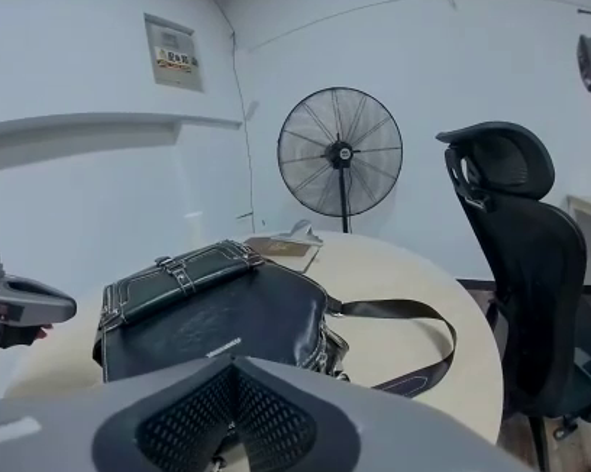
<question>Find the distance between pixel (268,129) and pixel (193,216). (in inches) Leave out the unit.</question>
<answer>53.7</answer>
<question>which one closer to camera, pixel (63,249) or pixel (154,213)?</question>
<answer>pixel (63,249)</answer>
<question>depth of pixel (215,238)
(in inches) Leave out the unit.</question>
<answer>60.8</answer>
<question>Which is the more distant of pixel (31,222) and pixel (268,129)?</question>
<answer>pixel (268,129)</answer>
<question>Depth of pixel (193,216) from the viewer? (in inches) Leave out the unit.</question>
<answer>21.7</answer>
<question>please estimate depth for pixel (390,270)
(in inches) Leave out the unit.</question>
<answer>20.2</answer>
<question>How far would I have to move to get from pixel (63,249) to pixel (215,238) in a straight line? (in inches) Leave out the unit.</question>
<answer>39.9</answer>
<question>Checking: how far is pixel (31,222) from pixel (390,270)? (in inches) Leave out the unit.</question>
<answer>52.8</answer>
